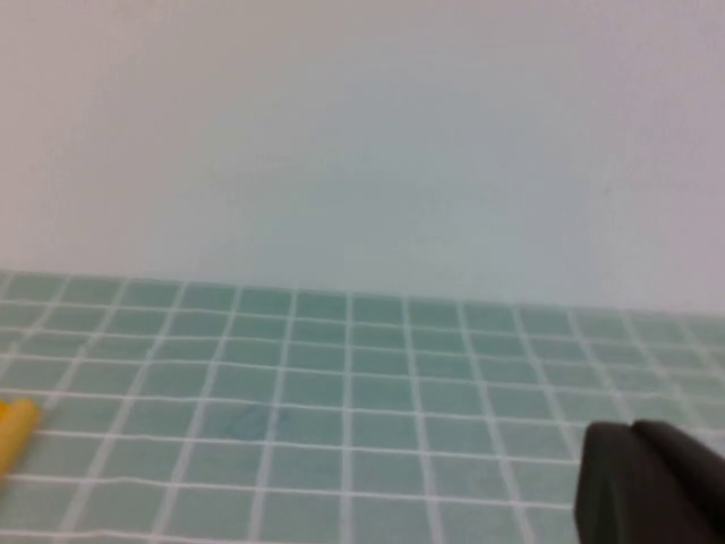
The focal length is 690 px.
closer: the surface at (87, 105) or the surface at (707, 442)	The surface at (707, 442).
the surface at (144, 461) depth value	0.402 m.
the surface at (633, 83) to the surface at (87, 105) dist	0.418 m.
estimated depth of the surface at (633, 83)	0.520 m.
